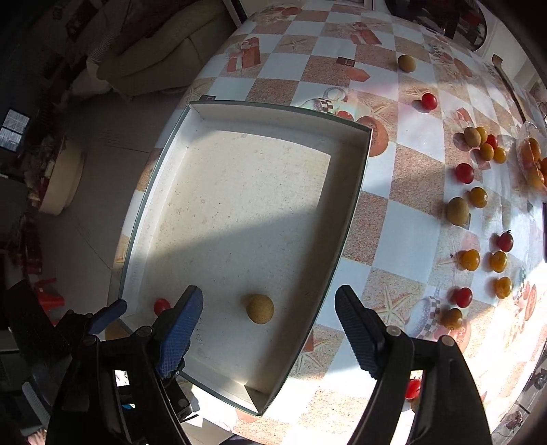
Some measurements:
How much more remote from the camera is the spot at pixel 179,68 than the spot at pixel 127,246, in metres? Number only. 0.484
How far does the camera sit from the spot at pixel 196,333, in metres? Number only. 0.205
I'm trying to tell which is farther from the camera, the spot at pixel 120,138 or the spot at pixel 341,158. spot at pixel 120,138
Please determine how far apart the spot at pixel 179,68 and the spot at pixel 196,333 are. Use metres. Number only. 1.121
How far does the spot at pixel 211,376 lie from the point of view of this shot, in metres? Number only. 0.187
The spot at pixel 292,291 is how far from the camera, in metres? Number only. 0.188
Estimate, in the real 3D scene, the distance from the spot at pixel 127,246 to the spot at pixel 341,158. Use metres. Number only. 0.292
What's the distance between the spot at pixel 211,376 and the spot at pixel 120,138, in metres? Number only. 1.678
